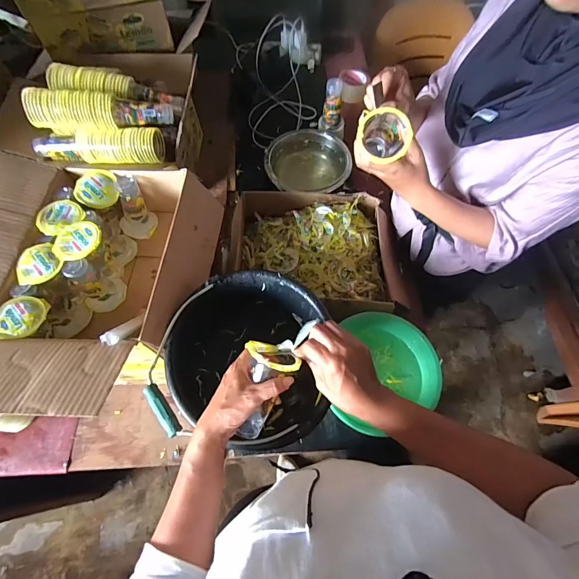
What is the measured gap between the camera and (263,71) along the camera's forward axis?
42.31 inches

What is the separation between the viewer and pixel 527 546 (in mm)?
230

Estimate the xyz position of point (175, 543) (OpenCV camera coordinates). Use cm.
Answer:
(-12.1, 27.1, 36.0)

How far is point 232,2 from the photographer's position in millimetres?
1217

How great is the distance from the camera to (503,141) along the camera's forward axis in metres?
0.495

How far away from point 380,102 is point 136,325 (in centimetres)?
49.2

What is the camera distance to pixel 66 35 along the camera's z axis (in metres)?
0.845

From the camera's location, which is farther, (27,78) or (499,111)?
(27,78)

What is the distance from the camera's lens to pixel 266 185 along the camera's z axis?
3.091 feet

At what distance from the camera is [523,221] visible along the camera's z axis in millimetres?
538

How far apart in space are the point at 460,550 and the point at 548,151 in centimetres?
49.9

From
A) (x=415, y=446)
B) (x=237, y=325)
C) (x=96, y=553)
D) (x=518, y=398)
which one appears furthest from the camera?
(x=518, y=398)

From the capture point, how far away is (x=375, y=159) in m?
0.490

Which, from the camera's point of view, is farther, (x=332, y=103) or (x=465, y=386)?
(x=465, y=386)

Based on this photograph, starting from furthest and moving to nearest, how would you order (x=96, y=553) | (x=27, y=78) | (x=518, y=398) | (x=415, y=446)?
(x=518, y=398) → (x=96, y=553) → (x=27, y=78) → (x=415, y=446)

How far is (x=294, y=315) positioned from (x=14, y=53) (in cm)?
108.9

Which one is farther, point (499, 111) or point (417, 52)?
point (417, 52)

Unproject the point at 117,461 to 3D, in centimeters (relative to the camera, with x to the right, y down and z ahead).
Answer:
(-33.8, 33.7, 66.4)

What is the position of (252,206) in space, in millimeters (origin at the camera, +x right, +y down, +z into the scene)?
(-89, -198, 810)

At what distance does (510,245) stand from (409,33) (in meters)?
1.089

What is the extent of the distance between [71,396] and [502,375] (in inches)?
60.53

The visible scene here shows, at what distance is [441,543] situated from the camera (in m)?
0.232

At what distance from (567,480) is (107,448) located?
74.1 centimetres
